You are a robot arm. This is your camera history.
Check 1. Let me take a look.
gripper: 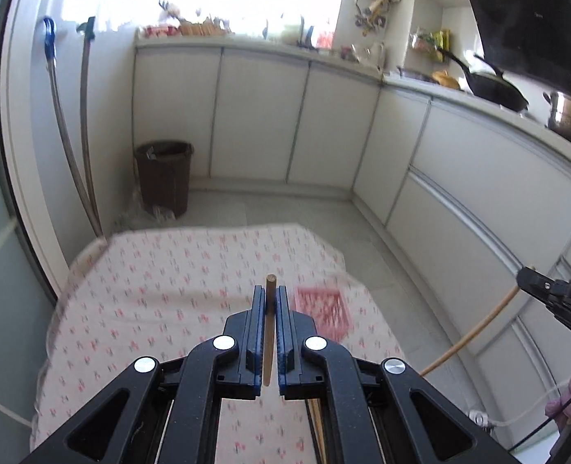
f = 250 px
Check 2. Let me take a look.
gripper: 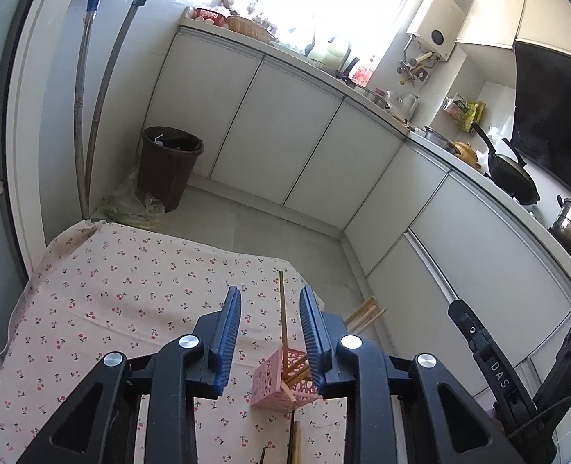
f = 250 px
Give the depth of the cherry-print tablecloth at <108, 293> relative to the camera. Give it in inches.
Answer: 13.3 inches.
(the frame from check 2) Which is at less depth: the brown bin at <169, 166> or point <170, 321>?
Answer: Point <170, 321>.
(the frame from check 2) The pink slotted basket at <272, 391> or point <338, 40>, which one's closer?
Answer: The pink slotted basket at <272, 391>.
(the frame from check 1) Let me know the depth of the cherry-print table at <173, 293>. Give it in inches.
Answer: 16.0 inches.
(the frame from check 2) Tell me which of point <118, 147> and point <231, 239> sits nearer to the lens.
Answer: Point <118, 147>.
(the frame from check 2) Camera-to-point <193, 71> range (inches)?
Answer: 33.4 inches.
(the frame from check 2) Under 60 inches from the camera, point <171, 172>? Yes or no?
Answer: Yes.
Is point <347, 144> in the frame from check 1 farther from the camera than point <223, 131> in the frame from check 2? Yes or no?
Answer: Yes.
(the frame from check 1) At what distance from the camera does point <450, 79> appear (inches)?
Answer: 39.1 inches.
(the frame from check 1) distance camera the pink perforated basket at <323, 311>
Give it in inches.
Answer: 14.2 inches.
